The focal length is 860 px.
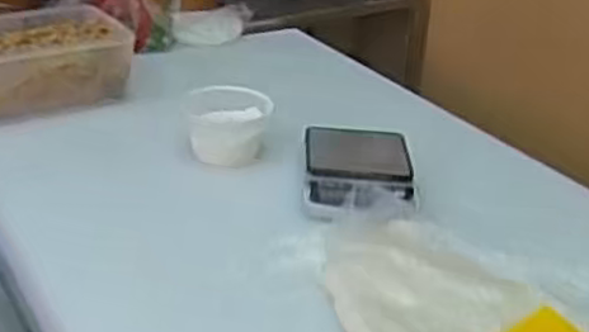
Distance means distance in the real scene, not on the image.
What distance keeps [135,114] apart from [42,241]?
39.6cm

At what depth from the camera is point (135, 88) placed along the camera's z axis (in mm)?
1567

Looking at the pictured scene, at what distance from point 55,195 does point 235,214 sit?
26.3 centimetres

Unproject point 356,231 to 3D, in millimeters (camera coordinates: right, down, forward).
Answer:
(72, 77, 1043)

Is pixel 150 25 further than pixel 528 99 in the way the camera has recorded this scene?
No

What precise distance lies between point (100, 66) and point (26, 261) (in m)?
0.46

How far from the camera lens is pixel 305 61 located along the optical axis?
1.74 m

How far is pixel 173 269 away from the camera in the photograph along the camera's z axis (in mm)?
1065

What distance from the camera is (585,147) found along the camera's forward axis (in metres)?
1.84

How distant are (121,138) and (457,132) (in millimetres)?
539

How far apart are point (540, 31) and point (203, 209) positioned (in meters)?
1.03

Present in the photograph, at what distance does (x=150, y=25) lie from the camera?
5.623 ft

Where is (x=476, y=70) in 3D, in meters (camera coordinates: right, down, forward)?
(0.428, -0.228, 2.075)

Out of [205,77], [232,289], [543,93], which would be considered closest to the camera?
[232,289]

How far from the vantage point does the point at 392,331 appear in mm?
928

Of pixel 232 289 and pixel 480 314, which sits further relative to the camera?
pixel 232 289

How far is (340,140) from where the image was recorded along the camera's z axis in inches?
49.88

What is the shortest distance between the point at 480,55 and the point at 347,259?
116.4 cm

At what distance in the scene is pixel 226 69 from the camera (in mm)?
1705

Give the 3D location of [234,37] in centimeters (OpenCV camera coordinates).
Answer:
(-12.9, -27.4, 181.9)

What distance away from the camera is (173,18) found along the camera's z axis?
1.78 metres

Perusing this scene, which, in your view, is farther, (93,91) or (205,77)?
(205,77)

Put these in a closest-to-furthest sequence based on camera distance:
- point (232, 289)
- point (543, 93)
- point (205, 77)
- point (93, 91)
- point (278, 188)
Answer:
point (232, 289) → point (278, 188) → point (93, 91) → point (205, 77) → point (543, 93)
